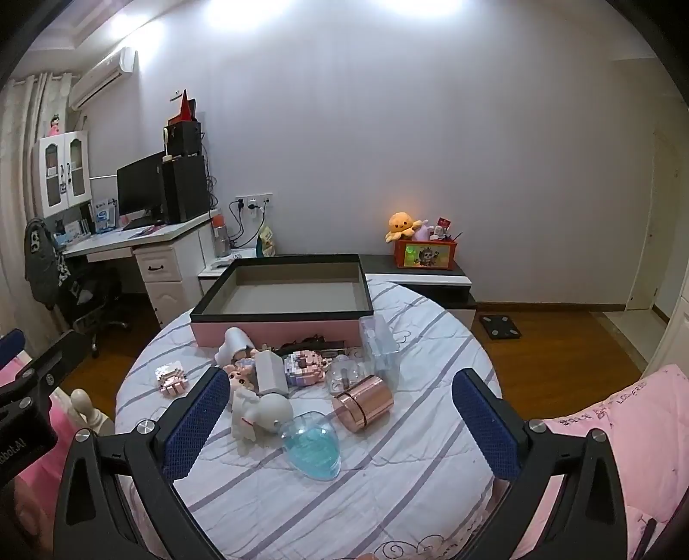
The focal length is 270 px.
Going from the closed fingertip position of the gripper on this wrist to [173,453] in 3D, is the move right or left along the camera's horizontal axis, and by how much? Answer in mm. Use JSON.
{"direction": "left", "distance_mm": 48}

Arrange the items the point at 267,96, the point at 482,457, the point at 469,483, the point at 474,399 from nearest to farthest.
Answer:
1. the point at 474,399
2. the point at 469,483
3. the point at 482,457
4. the point at 267,96

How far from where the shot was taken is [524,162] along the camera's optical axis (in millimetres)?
1227

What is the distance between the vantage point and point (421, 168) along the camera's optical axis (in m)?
1.349

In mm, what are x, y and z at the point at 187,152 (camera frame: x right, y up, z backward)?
(-848, 799, -1147)

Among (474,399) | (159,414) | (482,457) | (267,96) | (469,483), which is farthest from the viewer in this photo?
(267,96)

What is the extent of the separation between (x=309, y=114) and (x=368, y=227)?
764 mm

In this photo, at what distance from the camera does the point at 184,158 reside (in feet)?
3.709

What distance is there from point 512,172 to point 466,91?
57.4cm

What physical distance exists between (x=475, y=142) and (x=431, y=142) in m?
0.284

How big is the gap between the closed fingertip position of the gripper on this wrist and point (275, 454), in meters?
0.174

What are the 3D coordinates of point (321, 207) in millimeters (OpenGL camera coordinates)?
(-106, 521, -1504)

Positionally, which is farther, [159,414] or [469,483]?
[159,414]

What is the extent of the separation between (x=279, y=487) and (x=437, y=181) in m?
1.582

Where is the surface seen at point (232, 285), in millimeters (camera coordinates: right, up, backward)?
(-230, 23, -543)

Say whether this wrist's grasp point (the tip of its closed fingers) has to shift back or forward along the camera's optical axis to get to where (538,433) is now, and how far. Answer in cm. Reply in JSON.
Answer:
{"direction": "back", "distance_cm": 7.4}

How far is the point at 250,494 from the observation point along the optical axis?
0.611ft

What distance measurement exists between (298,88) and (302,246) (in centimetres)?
98.9

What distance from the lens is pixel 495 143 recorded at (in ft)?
3.973

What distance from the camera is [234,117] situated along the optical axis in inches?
49.28

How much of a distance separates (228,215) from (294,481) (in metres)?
1.648

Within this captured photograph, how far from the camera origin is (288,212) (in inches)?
60.20

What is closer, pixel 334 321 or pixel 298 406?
pixel 298 406

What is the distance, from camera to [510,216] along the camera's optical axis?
1408 millimetres

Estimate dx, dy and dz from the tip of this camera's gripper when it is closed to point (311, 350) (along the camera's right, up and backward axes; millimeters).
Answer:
(-40, -39, -232)

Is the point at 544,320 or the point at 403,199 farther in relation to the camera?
the point at 544,320

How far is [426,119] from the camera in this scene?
120.6 cm
